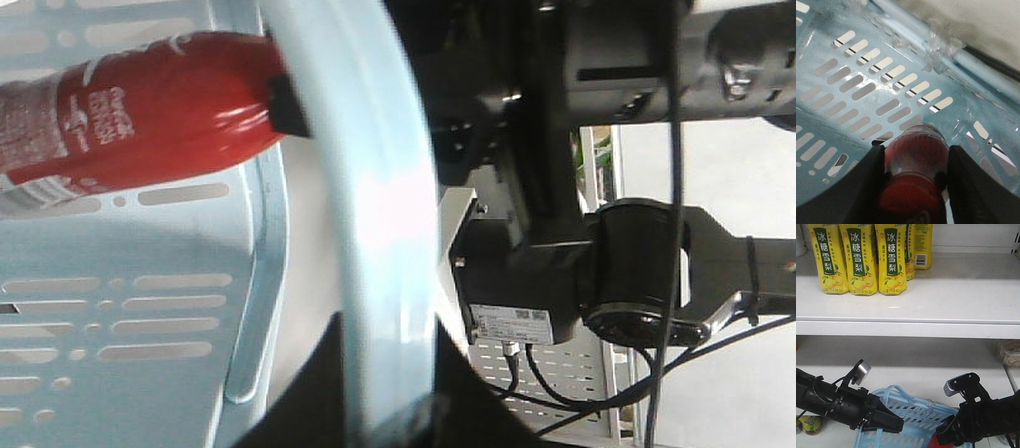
Q: how far is the coke at (917, 154) away from the gripper tips
Use centimetres.
A: ~0.6 cm.
